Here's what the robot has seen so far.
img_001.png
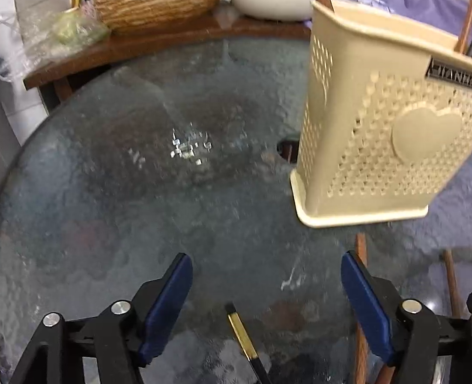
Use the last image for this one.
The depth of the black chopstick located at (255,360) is 144 millimetres.
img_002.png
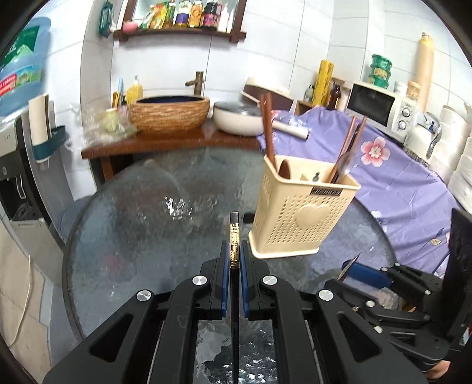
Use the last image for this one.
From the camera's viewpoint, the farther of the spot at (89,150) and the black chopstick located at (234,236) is the spot at (89,150).
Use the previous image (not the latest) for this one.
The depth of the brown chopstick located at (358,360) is 133 millimetres.
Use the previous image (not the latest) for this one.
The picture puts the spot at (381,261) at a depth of 184 millimetres.
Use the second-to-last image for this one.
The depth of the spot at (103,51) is 518 millimetres.
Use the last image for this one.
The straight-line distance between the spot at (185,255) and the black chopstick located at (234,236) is 189 millimetres.
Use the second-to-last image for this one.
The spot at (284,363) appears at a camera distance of 142 millimetres.
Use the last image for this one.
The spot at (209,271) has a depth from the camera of 89 millimetres.
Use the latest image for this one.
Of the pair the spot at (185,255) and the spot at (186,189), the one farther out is the spot at (186,189).
